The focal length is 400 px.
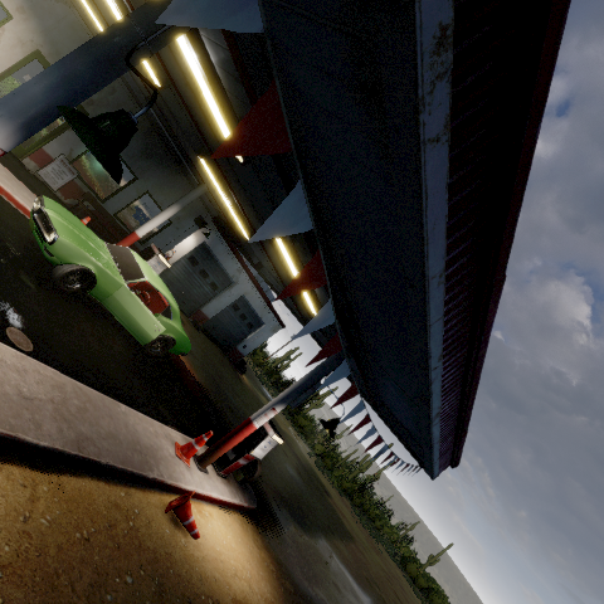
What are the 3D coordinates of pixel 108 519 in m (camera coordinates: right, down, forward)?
(-2.30, 2.60, 4.58)

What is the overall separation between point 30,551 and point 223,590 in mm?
3281

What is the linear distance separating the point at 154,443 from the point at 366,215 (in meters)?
5.28

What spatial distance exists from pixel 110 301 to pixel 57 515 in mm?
5857

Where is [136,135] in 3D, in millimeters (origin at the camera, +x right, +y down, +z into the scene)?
(-5649, -5623, 14264)

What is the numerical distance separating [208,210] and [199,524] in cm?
1332

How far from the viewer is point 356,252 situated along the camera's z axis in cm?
491

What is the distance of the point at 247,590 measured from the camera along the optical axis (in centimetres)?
615

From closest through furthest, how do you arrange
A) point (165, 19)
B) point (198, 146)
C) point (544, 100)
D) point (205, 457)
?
1. point (165, 19)
2. point (544, 100)
3. point (205, 457)
4. point (198, 146)

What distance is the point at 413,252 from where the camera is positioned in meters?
2.85

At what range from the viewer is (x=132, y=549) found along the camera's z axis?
4.54 m

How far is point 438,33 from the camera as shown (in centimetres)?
173

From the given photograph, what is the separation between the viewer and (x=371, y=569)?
805 inches

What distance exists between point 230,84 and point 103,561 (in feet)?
18.3

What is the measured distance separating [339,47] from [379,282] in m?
2.67

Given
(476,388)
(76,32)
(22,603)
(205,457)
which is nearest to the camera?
(22,603)

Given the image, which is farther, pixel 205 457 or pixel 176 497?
pixel 205 457

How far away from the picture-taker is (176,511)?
585cm

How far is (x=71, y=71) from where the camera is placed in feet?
10.1

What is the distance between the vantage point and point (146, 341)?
9.53m

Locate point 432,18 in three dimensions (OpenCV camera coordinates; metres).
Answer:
(0.51, -1.09, 1.67)

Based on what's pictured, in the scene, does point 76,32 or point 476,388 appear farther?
point 76,32

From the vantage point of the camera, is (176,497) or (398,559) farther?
(398,559)
